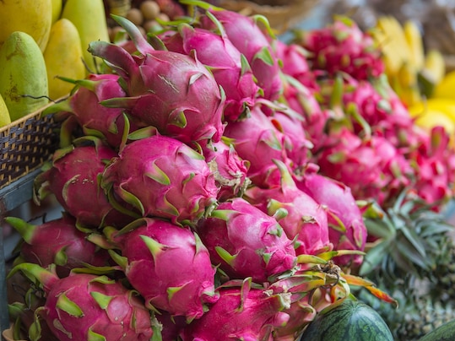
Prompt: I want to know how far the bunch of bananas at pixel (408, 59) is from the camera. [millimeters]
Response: 1748 millimeters

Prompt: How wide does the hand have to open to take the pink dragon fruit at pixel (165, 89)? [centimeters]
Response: 8.3 centimeters

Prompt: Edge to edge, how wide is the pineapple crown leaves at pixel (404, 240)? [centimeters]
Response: 11.6 centimeters

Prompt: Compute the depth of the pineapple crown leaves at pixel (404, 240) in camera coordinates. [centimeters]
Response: 115.0 centimeters

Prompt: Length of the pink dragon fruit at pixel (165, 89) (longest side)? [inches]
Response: 6.1 inches

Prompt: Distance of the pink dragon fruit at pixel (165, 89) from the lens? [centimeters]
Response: 87.9 centimeters

